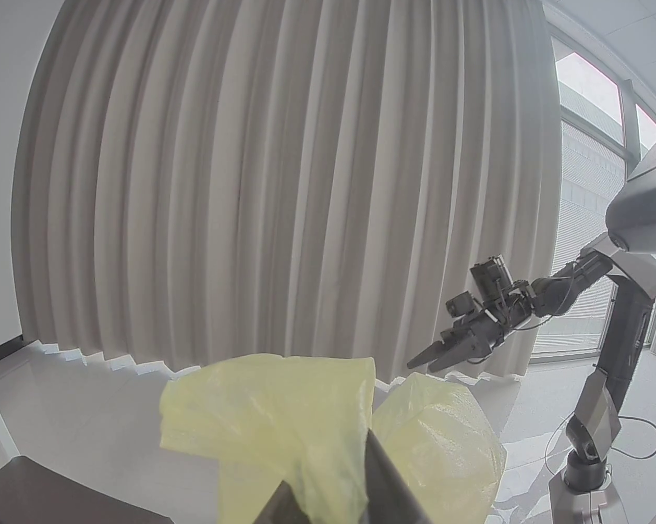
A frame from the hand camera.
1. How far are the surface at (239,267) and the surface at (222,301) from each other in metres?
About 0.20 m.
2. Would you say the surface at (115,409) lies more than 2 m from where the camera is? Return a boolean.
False
3. How far is the surface at (274,122) located from the surface at (463,211) in metres?
About 1.09 m.
4. Estimate the real-world distance between the surface at (212,155) and the surface at (306,78). Use metres.
About 0.58 m.
5. Could you estimate how far the surface at (274,122) is from the camera in metres?
About 1.23 m.
6. How far away does the surface at (222,301) sit from the point where this was shot in metres?
About 1.33 m.
7. How much extra distance from the camera does the surface at (463,211) have compared with the surface at (306,78) in metres?
About 0.21 m.
